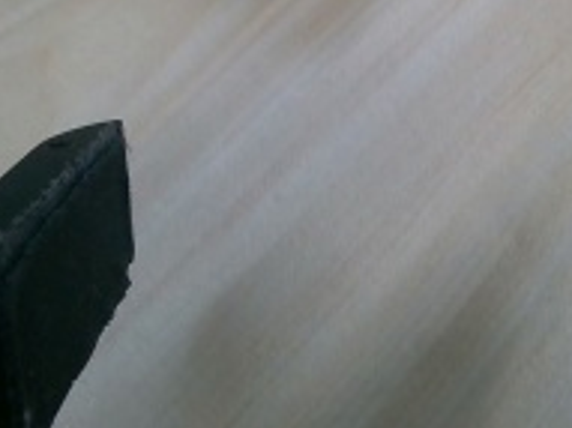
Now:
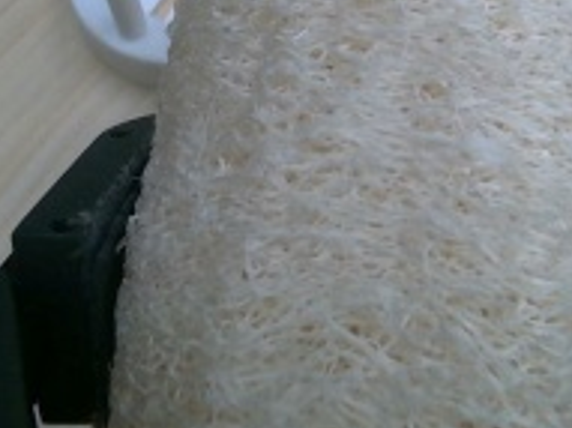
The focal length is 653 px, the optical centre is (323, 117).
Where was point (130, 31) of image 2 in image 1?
out of view
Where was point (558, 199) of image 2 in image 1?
out of view
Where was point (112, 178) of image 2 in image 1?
on the gripper
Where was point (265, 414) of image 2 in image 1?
out of view
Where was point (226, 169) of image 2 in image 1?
out of view
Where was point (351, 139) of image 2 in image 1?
out of view
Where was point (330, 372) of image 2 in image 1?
out of view
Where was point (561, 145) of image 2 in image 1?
out of view
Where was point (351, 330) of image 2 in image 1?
out of view
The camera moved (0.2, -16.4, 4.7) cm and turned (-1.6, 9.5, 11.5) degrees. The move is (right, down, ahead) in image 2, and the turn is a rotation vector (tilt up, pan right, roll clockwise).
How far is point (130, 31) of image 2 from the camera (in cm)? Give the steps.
In image 1: out of view, so can't triangulate
Estimated depth ≈ 16.9 cm
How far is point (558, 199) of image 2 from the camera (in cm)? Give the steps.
In image 1: out of view, so can't triangulate
Estimated depth ≈ 5.6 cm
